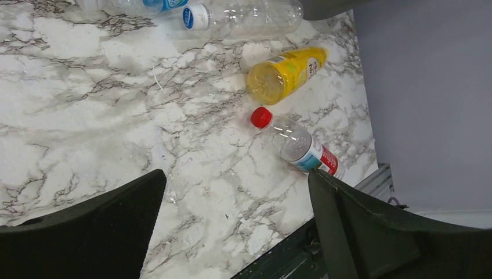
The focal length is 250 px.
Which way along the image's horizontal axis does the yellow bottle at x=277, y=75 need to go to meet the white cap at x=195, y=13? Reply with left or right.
Left
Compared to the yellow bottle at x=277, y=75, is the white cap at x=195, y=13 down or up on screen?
Up
